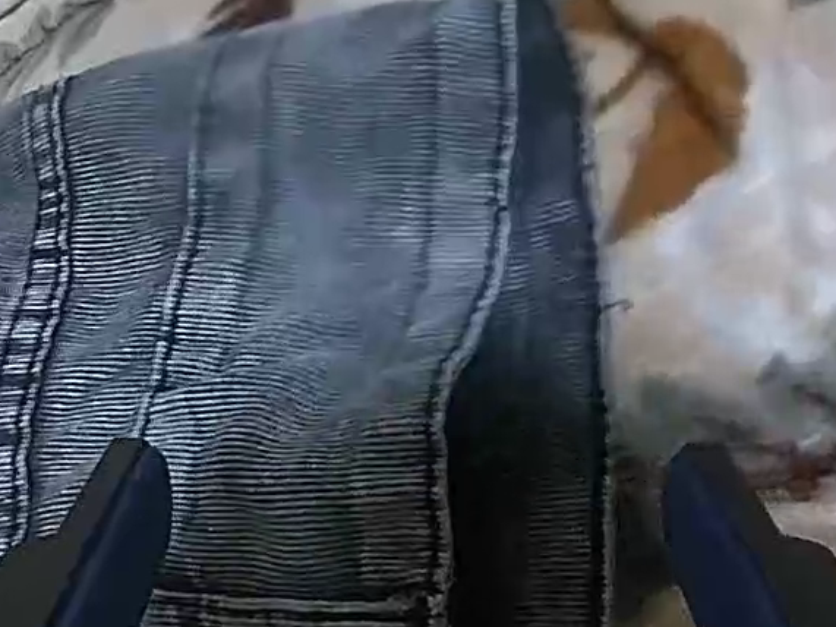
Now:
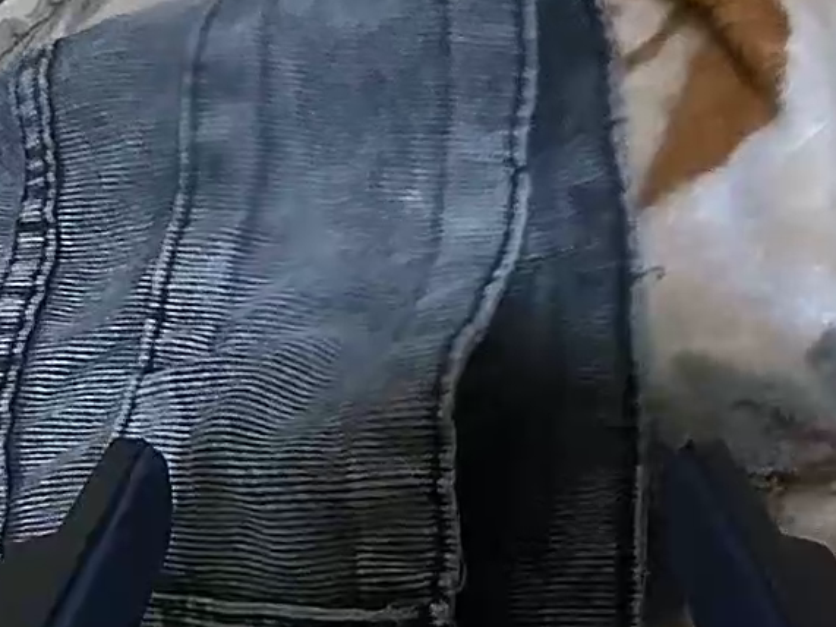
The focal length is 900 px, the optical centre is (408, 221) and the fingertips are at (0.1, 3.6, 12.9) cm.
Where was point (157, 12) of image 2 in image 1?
[165, 55]
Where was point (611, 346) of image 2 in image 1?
[582, 369]
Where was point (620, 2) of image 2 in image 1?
[591, 47]
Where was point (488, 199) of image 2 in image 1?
[472, 236]
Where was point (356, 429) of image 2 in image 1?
[357, 443]
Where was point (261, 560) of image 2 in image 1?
[270, 560]
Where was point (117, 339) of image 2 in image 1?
[131, 359]
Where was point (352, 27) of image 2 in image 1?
[349, 76]
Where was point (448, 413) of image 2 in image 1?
[440, 429]
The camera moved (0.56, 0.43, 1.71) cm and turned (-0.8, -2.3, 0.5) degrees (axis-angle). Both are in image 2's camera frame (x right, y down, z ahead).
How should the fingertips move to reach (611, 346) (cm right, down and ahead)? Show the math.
Match in image 1: (582, 369)
Lens distortion: small
Corrected for the turn = (582, 369) rotated by (0.8, 2.3, -0.5) degrees = (621, 356)
Disparity in x = 621 - 611 = 10 px
Pixels from centre = 621 - 408 = 213 px
Depth = (focal length * move right - pixels from centre * move ahead) / disparity = (900 * 0.56 - 213 * 1.71) / 10 = (504 - 364.23) / 10 = 139.77 / 10 = 14.0 cm
Right of the camera = (x - centre x) * depth / focal length = (611 - 408) * 14.0 / 900 = 3.2 cm
Down from the camera = (y - centre y) * depth / focal length = (346 - 221) * 14.0 / 900 = 1.9 cm
Offset = (right, down, depth) - fingertips = (3.2, 1.9, 14.0) - (0.1, 3.6, 12.9) = (3.1, -1.7, 1.1) cm
Would the fingertips close on that exact spot? maybe
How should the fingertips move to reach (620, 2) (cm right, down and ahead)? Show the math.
Match in image 1: (591, 47)
Lens distortion: too large to triangulate
Estimated depth ~ 21.3 cm
Right of the camera ~ 5.2 cm
Down from the camera ~ -5.4 cm
Offset = (right, down, depth) - fingertips = (5.2, -5.4, 21.3) - (0.1, 3.6, 12.9) = (5.1, -9.0, 8.4) cm
Would the fingertips close on that exact spot? no
